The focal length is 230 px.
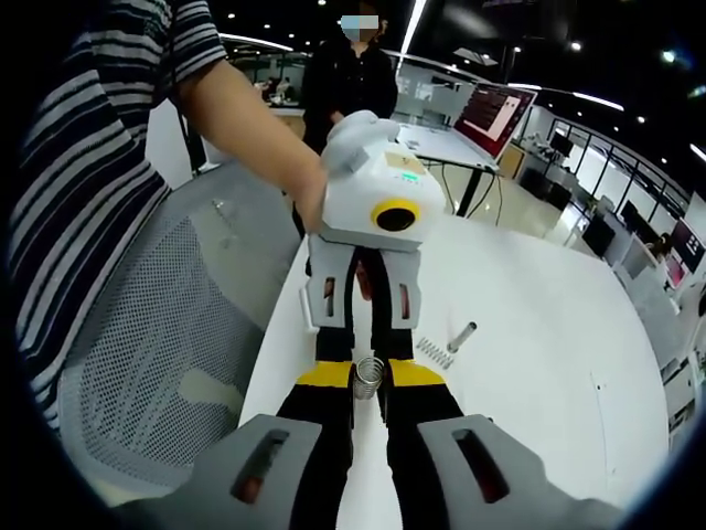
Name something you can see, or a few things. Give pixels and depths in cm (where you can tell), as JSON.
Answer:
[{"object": "loose spring", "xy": [432, 351], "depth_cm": 27.4}, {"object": "small coil spring", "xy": [370, 374], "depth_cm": 12.0}, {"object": "pin", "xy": [462, 337], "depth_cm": 25.7}, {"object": "mesh chair", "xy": [167, 366]}]

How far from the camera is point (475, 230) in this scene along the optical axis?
0.536 metres

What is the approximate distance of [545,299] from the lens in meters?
0.383

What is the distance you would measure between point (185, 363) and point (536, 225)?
3.599 metres

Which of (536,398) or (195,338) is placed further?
(536,398)

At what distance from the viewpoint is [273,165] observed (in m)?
0.190

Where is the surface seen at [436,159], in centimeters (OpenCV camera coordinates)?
(16.9, -23.4, 48.0)

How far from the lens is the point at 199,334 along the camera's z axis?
7.72 inches

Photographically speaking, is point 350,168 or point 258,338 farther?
point 258,338

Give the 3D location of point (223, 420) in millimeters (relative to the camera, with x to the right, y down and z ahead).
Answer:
(-157, 178, 182)

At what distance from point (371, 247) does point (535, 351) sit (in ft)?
1.127

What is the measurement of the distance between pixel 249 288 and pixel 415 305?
225 mm

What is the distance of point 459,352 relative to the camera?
0.279 meters

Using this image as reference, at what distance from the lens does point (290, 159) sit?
0.615 feet

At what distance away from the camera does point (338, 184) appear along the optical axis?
0.130 meters

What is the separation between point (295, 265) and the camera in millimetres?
355

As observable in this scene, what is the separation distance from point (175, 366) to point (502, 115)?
0.805m
